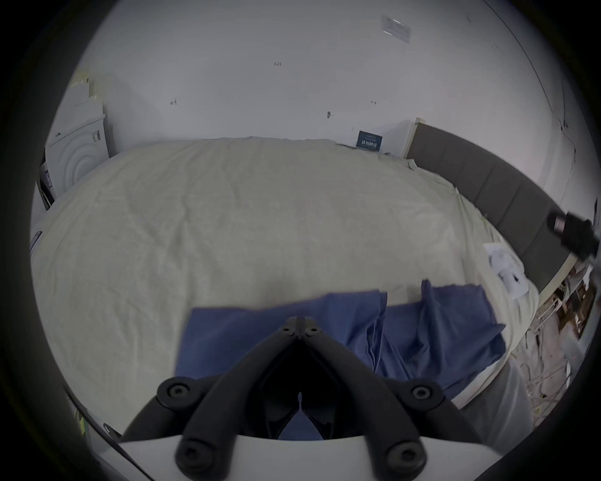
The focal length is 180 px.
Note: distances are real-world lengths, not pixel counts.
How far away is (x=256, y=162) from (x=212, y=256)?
0.388m

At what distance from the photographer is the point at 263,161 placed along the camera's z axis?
1.702 feet

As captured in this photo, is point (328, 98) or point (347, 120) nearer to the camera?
point (328, 98)

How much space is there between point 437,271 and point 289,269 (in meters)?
0.279

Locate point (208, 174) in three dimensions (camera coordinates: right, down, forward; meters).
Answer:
(-0.246, -0.178, 0.413)

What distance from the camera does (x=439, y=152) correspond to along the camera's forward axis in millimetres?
696

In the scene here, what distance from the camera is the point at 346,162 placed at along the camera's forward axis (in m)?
0.632

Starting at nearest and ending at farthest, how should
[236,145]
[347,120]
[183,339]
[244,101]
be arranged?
[183,339], [236,145], [244,101], [347,120]

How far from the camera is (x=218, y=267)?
0.714ft

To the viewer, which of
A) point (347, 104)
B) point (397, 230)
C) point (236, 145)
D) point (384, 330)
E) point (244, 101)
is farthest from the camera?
point (347, 104)

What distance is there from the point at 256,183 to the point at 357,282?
1.021 ft

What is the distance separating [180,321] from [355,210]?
0.366 meters

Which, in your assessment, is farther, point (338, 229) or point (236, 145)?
point (236, 145)

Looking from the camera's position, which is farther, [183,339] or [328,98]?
[328,98]

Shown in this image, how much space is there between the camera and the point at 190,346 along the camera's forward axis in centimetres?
13.6

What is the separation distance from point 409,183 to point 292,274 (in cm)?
61.2

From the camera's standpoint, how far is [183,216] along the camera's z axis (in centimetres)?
28.0

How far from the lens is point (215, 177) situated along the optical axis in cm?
40.0

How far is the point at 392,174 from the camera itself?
0.624 m

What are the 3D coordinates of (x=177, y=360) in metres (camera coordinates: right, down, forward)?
(-0.124, 0.120, 0.122)

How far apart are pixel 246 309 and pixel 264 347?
0.406ft

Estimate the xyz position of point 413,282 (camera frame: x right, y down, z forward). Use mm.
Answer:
(182, 68, 246)

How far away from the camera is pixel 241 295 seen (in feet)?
0.644
